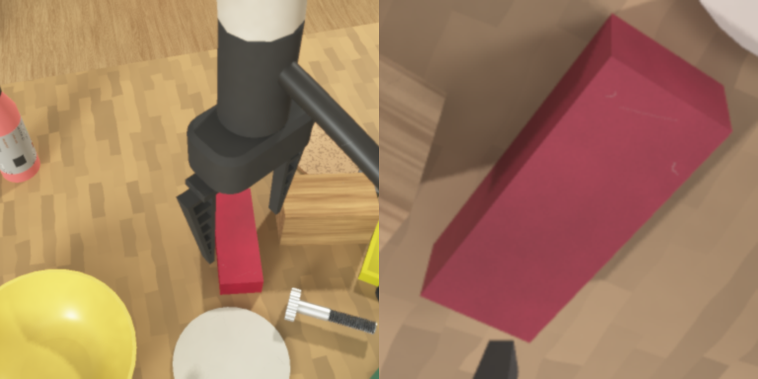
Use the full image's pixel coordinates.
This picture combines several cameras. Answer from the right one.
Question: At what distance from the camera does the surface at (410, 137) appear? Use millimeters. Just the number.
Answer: 214

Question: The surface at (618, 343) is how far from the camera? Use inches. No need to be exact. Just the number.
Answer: 12

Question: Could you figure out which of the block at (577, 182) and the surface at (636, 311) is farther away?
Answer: surface at (636, 311)

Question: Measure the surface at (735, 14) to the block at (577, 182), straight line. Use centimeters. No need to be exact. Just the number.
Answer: 6

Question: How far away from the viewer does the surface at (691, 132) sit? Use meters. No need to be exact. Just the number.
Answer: 0.21

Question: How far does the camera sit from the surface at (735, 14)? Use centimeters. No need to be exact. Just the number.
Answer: 21

